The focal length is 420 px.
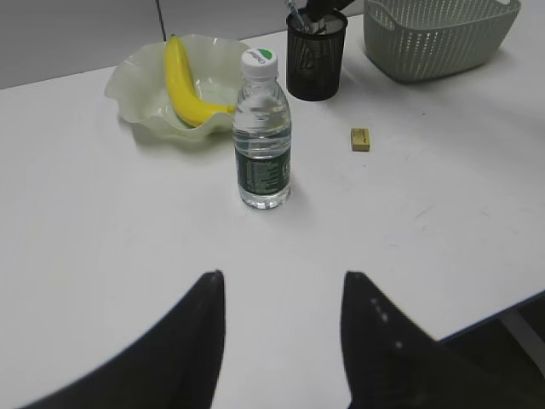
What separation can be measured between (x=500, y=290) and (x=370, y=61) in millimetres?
410

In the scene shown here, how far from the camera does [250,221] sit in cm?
44.7

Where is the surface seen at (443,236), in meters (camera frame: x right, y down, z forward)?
(0.175, 0.048, 0.432)

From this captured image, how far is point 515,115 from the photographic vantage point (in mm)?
569

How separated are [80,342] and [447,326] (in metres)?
0.314

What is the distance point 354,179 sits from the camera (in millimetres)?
489

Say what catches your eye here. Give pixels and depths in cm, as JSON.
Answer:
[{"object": "plate", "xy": [140, 89], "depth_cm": 58.2}, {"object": "bottle", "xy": [262, 141], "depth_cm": 38.3}, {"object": "holder", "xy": [315, 55], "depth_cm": 54.8}]

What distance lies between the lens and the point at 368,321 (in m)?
0.091

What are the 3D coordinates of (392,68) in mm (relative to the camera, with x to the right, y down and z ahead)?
(176, -177, 617)

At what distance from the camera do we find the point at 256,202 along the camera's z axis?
0.447 metres

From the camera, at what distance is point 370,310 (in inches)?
3.68

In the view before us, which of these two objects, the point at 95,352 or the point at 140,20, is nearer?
the point at 95,352

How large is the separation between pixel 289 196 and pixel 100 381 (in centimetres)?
40.6

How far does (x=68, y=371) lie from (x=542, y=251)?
44.7 centimetres

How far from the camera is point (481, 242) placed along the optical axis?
0.426 metres

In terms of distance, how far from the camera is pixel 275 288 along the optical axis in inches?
15.43

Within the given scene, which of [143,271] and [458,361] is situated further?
[143,271]

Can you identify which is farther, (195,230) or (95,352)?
(195,230)
